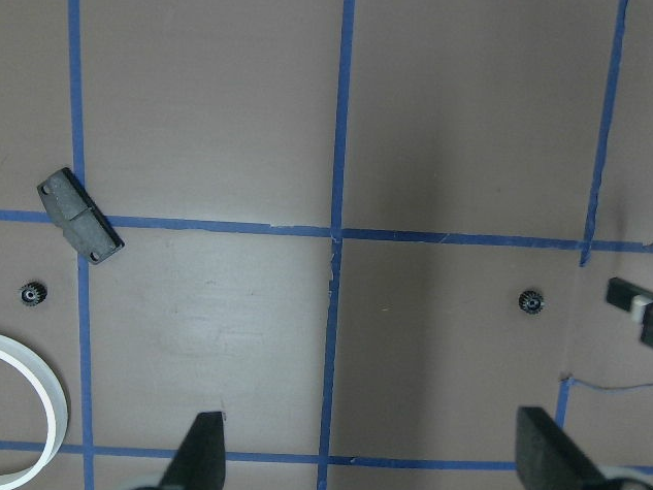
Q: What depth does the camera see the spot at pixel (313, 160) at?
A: 17.5 inches
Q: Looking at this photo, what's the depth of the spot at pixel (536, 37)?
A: 16.8 inches
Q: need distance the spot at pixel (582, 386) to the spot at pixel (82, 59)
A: 22.5 inches
